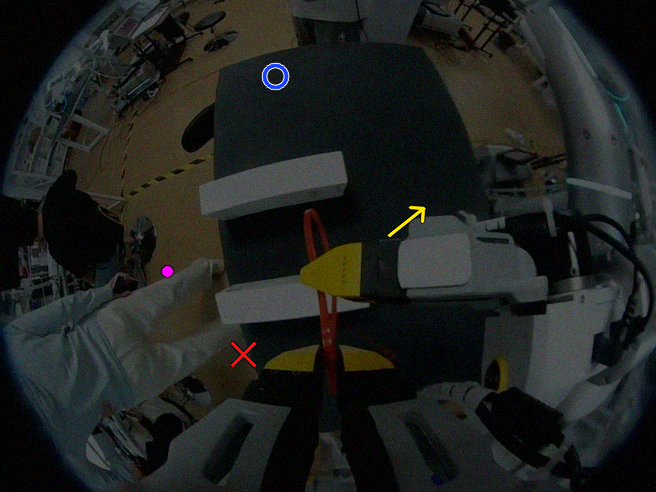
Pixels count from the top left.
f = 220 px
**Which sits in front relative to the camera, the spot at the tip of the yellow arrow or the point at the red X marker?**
The spot at the tip of the yellow arrow

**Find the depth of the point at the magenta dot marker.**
1.24 m

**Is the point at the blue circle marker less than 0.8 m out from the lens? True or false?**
True

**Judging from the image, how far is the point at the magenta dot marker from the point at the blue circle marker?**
1.45 m

